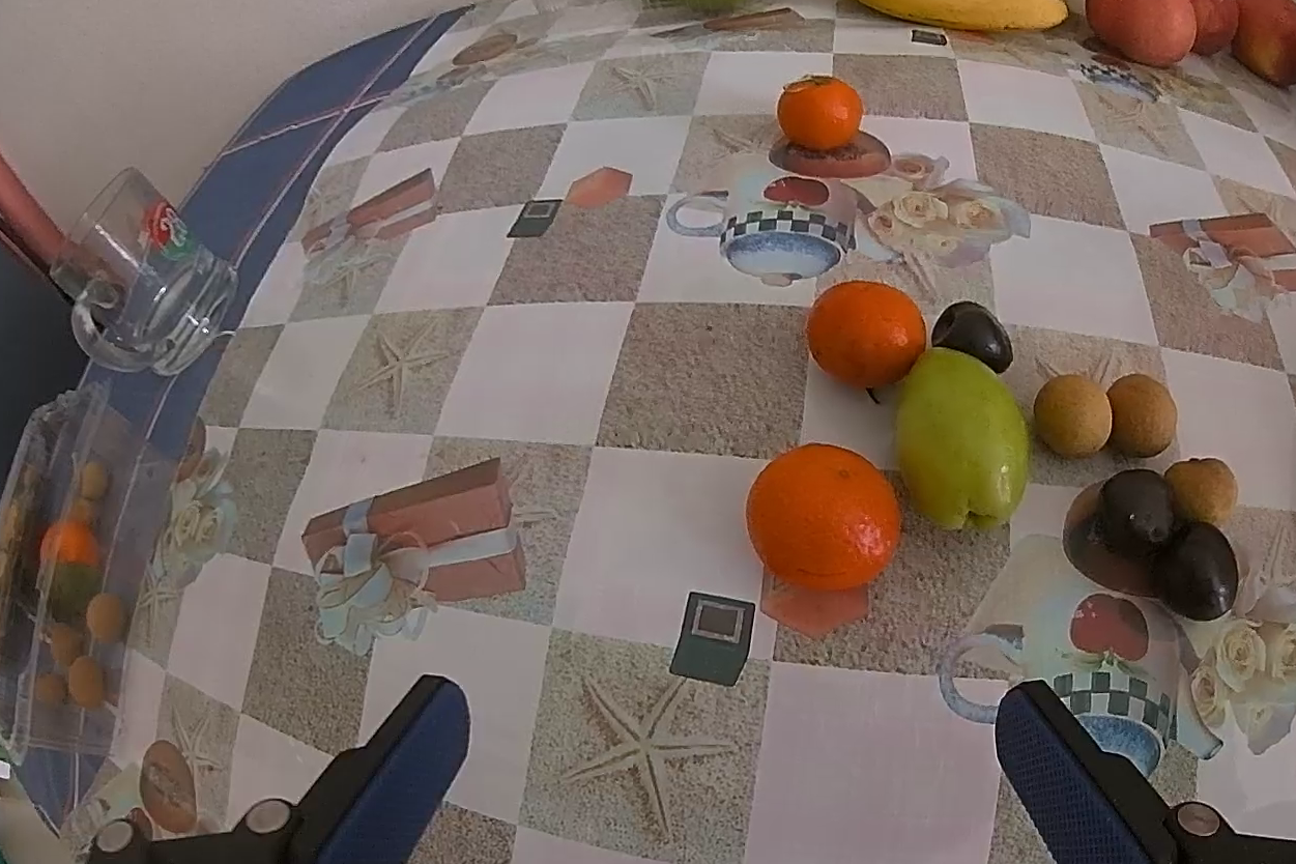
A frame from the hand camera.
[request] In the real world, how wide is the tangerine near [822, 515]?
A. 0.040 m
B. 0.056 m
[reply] A
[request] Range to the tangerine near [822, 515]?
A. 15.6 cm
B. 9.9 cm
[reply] A
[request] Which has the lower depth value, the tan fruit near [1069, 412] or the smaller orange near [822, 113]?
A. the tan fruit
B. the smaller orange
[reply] A
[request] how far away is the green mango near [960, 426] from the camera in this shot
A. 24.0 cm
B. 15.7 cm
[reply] B
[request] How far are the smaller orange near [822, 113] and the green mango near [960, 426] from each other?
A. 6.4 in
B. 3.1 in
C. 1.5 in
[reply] A
